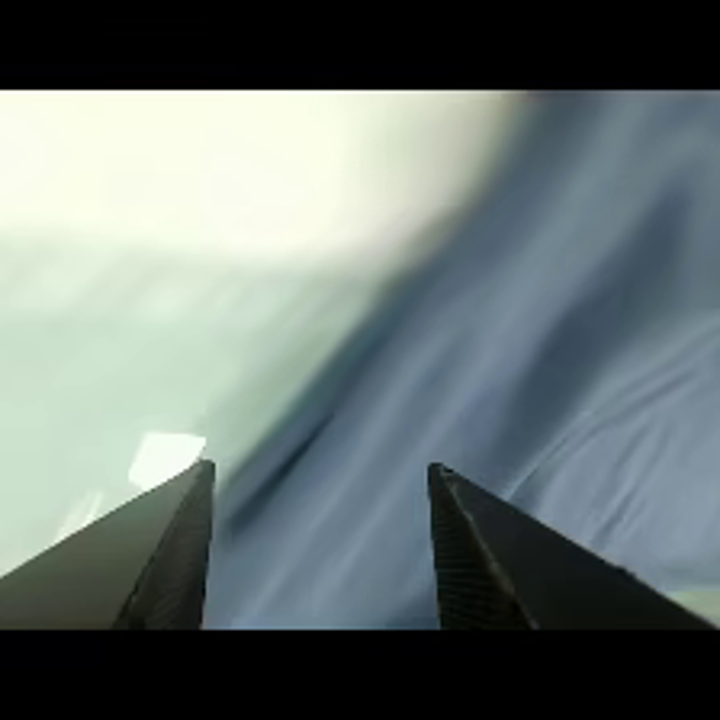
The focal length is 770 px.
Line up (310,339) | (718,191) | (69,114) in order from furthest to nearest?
(718,191) → (310,339) → (69,114)

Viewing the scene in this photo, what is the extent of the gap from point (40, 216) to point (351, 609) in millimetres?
251

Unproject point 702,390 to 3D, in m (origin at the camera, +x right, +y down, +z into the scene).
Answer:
(0.217, 0.011, 0.457)

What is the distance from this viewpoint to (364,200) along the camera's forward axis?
27.2 centimetres

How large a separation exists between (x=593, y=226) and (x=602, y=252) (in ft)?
0.051

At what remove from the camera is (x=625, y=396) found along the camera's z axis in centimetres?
41.7

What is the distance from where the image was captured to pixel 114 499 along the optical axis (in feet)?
0.909

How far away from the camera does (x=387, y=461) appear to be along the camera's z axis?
1.125 feet

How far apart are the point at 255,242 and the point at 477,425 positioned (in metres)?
0.158

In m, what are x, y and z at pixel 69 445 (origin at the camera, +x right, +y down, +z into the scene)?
(-0.088, 0.024, 0.256)

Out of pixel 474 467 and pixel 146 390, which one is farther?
pixel 474 467

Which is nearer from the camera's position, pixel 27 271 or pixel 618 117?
pixel 27 271

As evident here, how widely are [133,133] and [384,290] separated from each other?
115mm

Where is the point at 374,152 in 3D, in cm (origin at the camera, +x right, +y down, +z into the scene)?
(1.3, -7.6, 26.5)

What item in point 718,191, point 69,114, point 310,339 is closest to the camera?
point 69,114

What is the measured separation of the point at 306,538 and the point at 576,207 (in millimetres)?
185

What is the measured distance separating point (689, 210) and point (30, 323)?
301mm

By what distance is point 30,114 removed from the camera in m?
0.202

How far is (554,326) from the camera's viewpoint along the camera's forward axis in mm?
358

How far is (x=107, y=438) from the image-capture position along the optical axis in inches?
10.34

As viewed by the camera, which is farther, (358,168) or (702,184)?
(702,184)

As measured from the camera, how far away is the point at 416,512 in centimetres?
37.1

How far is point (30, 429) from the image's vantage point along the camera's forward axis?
0.246 m
